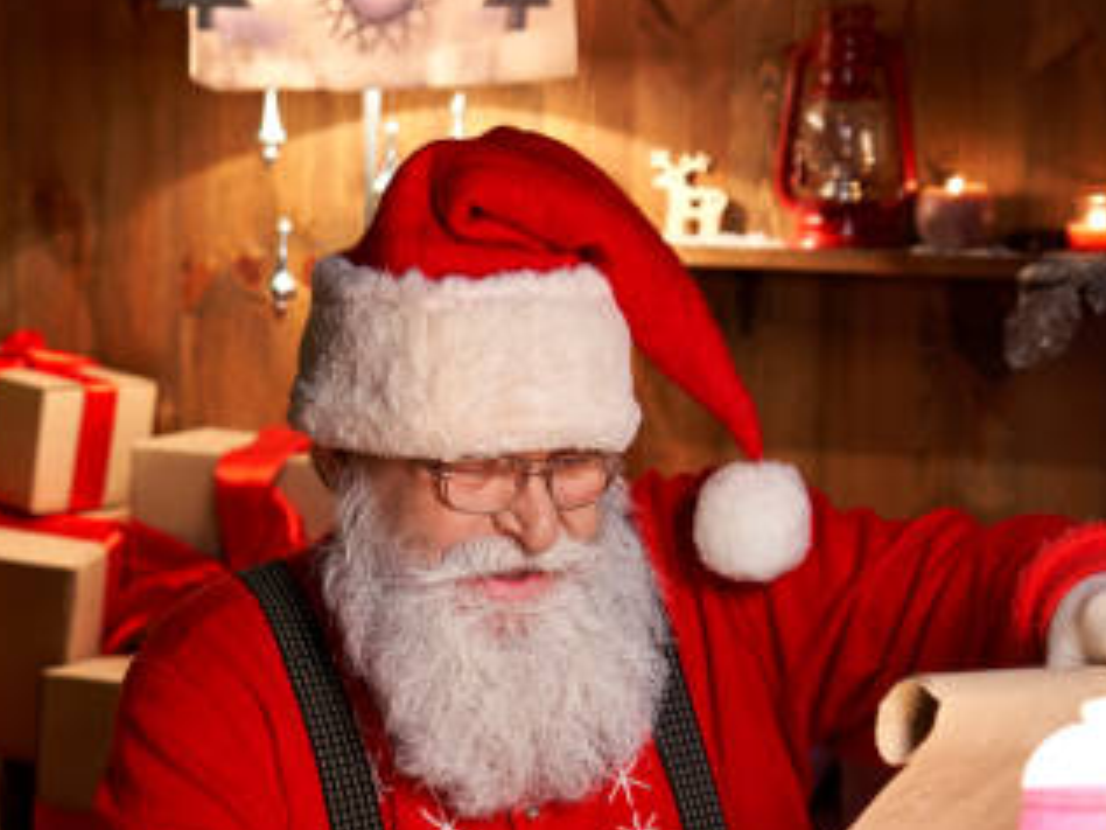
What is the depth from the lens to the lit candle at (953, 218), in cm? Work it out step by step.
Edge pixels: (913, 213), (994, 213)
Physical size across the line of sight ≈ 10.0 cm
Size in pixels = 994 − 913 = 81 px
Focal length ≈ 2710 px
Depth = focal length × physical size / size in pixels = 2710 × 10.0 / 81 = 334.6 cm
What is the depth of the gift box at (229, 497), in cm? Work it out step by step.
Edge pixels: (128, 498), (329, 498)
Physical size across the line of sight ≈ 28.3 cm
Size in pixels = 329 − 128 = 201 px
Depth = focal length × physical size / size in pixels = 2710 × 28.3 / 201 = 381.6 cm
